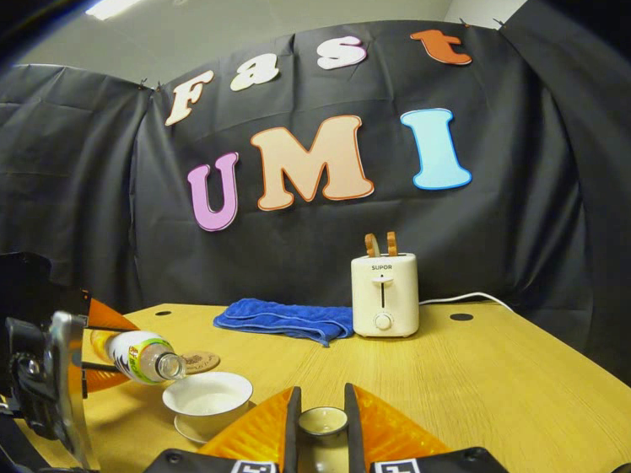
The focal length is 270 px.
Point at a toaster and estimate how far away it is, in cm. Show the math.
Location: (384, 296)
Edge pixels: (352, 286), (418, 283)
Size in the image = sqrt((418 - 352)^2 + (286 - 283)^2) = 66 px
True size: about 12.5 cm
Depth = focal length * true size / size in the image = 270 * 12.5 / 66 = 51.1 cm
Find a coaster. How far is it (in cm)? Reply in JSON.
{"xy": [201, 361], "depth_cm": 41.4}
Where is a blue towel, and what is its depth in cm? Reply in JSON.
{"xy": [285, 319], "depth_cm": 59.2}
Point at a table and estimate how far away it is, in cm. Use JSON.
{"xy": [500, 384], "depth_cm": 26.3}
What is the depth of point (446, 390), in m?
0.28
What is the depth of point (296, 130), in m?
0.84
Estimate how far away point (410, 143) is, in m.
0.72
